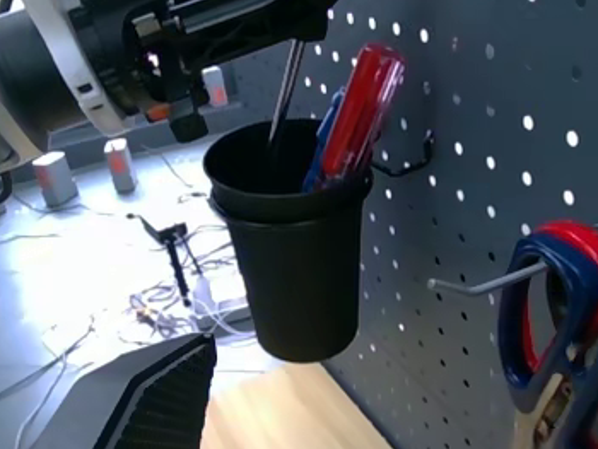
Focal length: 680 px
Need to know how much deeper the spot at column 352, row 328 is than the spot at column 487, row 41. Give it in millimeters. Just the number.
95
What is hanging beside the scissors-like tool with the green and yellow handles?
The handles of that tool are red and blue rather than green and yellow, and a black container holding tools is on the pegboard beside it.
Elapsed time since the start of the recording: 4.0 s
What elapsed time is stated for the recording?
4.0 s
The spot at column 487, row 41 is how far from the black cup located at column 287, row 248, in millimeters? Just the number.
125
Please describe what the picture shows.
The picture shows a black container holding tools, including one with a red handle, against a dark pegboard, with a red-and-blue-handled tool hanging at the right, robotic equipment at the upper left, and cables scattered over a bright surface below.
distance camera the black cup located at column 287, row 248
Give it in millimeters. Just the number.
317
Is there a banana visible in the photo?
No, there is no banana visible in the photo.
